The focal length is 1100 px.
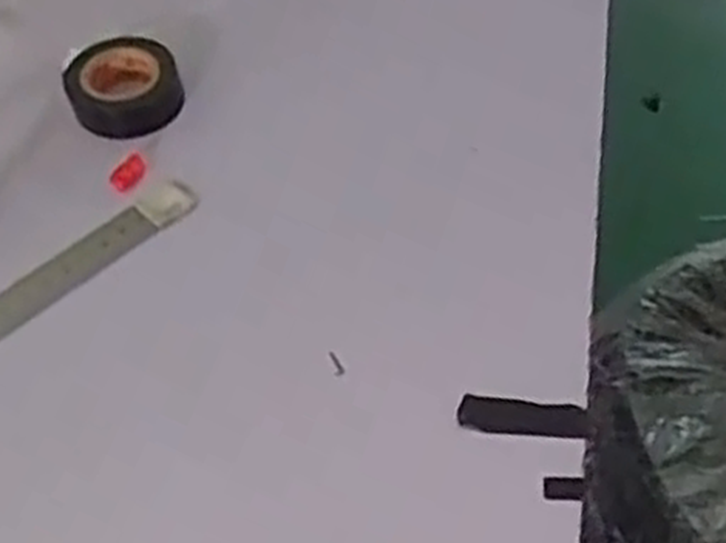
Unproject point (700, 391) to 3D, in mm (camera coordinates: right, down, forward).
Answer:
(318, 113, 1011)

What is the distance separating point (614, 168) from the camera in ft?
5.441

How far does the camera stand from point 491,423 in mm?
418

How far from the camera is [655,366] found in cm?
102.4

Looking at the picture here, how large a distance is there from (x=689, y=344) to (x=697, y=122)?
69.0cm

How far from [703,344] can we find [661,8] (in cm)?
70.3

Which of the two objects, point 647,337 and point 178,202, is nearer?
point 178,202

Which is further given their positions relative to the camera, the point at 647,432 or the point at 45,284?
the point at 647,432

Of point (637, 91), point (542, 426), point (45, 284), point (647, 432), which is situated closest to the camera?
point (542, 426)

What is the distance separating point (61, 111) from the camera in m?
0.542

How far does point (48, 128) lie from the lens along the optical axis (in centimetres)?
54.2

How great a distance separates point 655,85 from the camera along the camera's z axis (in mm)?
1602

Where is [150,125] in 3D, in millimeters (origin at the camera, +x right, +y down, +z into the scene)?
(-100, -69, 542)

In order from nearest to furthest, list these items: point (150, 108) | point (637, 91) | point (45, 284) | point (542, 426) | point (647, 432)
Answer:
point (542, 426) → point (45, 284) → point (150, 108) → point (647, 432) → point (637, 91)

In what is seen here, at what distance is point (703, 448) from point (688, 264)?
20.3cm

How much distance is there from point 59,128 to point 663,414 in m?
0.648

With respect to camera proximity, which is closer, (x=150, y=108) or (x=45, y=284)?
(x=45, y=284)

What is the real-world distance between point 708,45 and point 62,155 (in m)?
1.268

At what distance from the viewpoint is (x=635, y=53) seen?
62.53 inches

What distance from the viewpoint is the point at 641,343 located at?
1.039 m

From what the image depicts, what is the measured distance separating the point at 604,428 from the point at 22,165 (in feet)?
2.013

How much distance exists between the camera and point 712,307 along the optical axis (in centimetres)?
106.6

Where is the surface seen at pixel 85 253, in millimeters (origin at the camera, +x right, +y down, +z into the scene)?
(-119, -7, 494)
